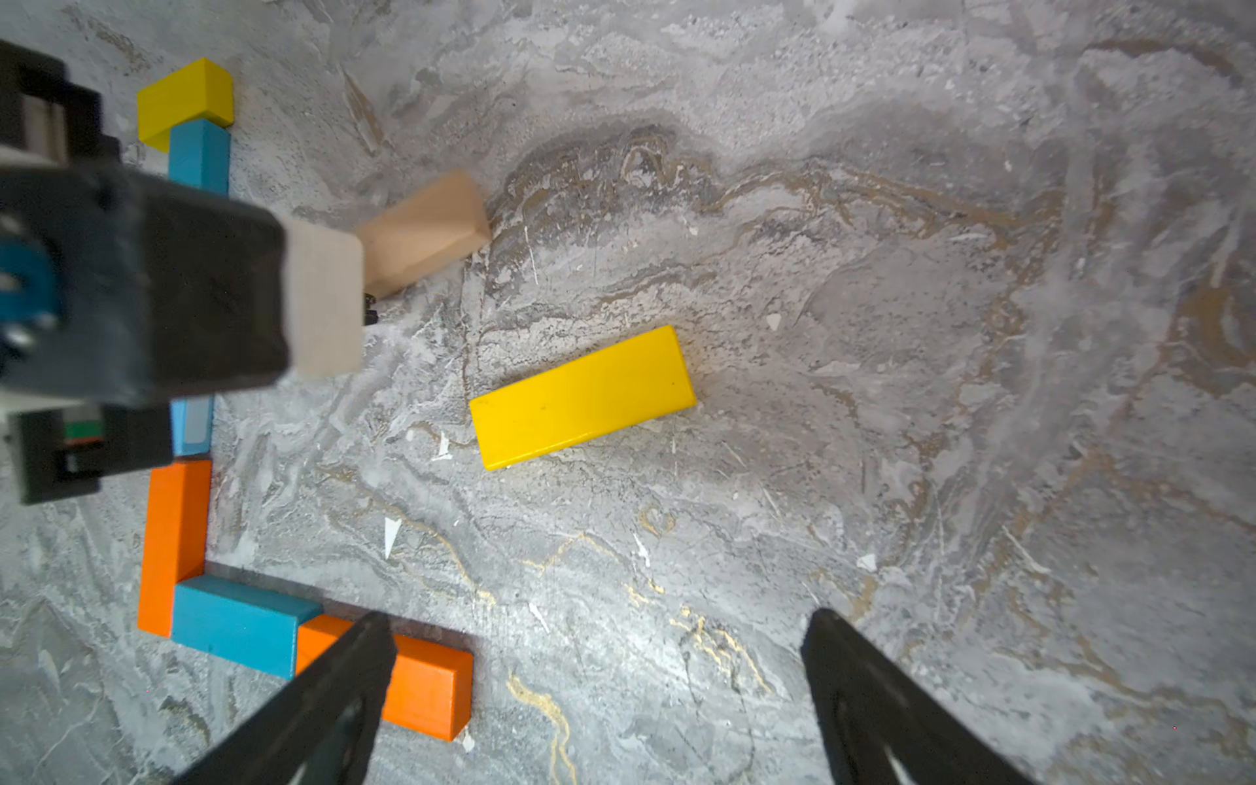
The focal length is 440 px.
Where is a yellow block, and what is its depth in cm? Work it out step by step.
Pixel: (625, 385)
Edge pixels: (477, 433), (684, 364)
Apparent size = √((684 − 477)² + (433 − 364)²) = 218 px
Real size ≈ 9.1 cm
Depth = focal length × real size / apparent size = 440 × 9.1 / 218 = 18.4 cm
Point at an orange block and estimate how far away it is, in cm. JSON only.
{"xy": [180, 481], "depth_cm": 24.3}
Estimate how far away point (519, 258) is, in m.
0.20
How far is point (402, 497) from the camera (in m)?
0.22
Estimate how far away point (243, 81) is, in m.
0.27
